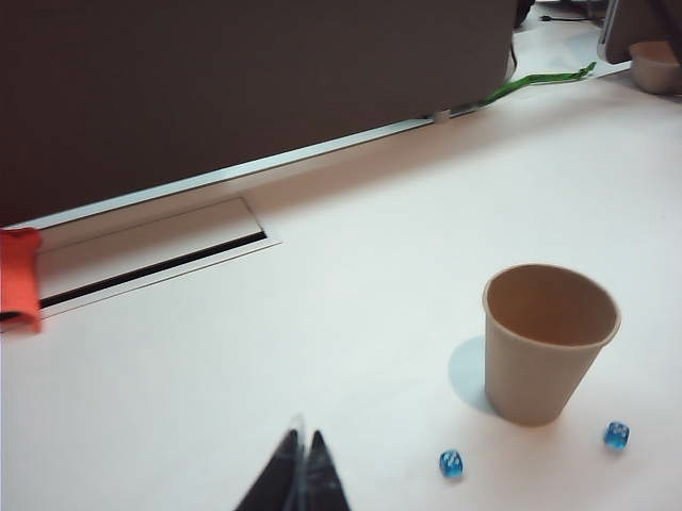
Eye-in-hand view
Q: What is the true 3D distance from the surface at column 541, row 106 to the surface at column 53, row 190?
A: About 25.4 in.
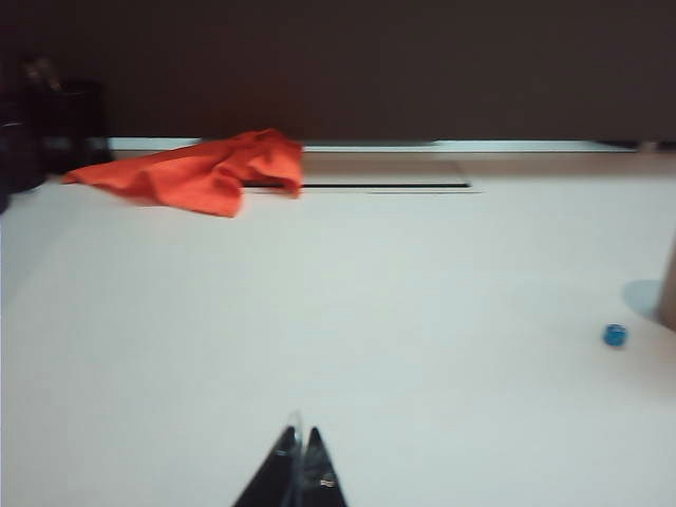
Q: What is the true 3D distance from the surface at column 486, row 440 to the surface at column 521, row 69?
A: About 21.2 in.
